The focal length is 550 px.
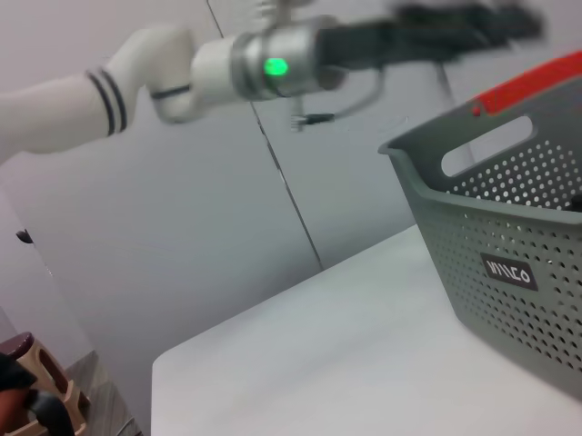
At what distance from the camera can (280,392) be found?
0.572 m

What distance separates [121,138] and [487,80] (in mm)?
579

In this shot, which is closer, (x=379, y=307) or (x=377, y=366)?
(x=377, y=366)

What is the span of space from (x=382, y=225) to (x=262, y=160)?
24.2 centimetres

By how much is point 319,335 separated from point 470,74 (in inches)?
19.35

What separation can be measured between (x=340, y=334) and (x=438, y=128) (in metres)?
0.255

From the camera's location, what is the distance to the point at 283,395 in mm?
564

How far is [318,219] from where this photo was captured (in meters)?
0.960

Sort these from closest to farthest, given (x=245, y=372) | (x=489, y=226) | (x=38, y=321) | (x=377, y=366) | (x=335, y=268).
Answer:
1. (x=489, y=226)
2. (x=377, y=366)
3. (x=245, y=372)
4. (x=335, y=268)
5. (x=38, y=321)

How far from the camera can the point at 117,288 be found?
0.934 m

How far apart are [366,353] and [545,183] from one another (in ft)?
0.864

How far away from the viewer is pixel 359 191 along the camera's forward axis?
0.960m

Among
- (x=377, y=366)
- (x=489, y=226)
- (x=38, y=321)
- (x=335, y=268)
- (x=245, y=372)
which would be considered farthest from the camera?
(x=38, y=321)

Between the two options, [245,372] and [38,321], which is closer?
[245,372]

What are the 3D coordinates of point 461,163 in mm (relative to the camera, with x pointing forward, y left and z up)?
(962, -287, 99)

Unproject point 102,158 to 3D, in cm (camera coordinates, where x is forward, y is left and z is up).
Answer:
(89.1, 31.2, 10.0)

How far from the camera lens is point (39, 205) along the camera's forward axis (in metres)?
0.889

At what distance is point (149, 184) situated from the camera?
91.0 centimetres

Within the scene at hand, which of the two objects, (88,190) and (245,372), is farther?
(88,190)

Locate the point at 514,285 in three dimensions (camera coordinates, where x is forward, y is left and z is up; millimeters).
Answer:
(393, -154, -46)

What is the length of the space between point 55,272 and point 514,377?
739 millimetres

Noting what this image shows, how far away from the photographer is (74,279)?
0.920 metres

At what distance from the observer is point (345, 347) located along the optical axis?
60.3 centimetres
